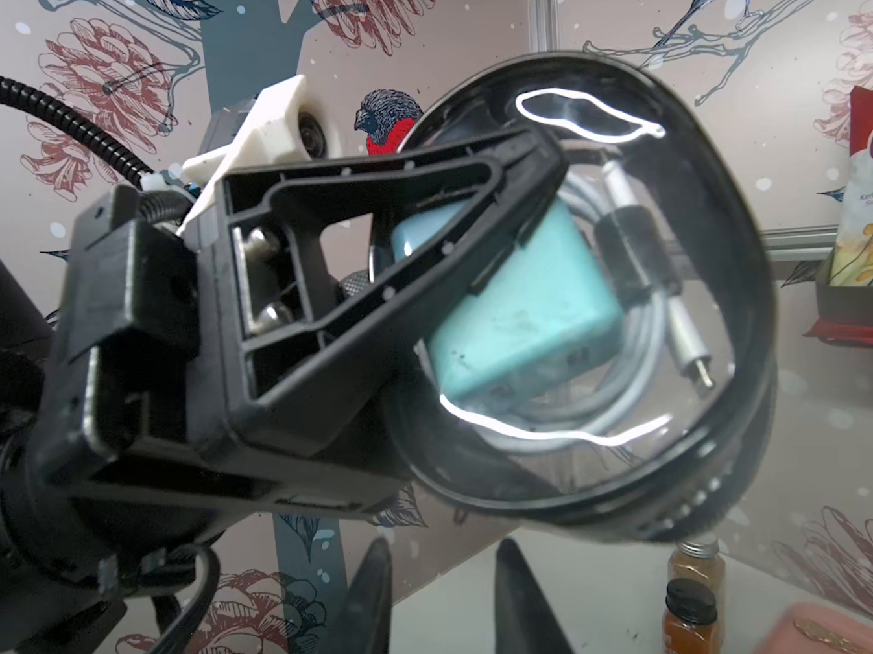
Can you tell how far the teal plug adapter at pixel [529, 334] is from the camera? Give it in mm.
87
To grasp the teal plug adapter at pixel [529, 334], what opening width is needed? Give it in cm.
2.6
